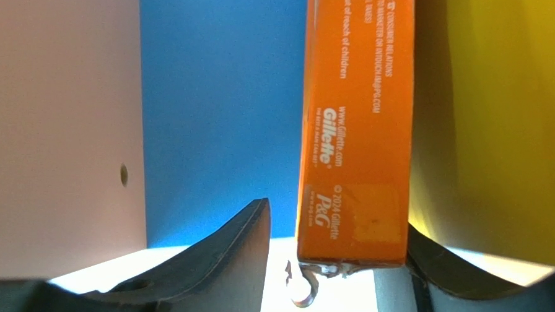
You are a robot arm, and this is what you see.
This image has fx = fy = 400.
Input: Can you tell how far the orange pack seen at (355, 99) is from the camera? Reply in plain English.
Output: The distance between the lens and the orange pack seen at (355, 99) is 9.2 centimetres.
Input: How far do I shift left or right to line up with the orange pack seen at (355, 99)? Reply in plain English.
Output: Lining my fingers up with the orange pack seen at (355, 99) takes a sideways move of 0.9 centimetres right.
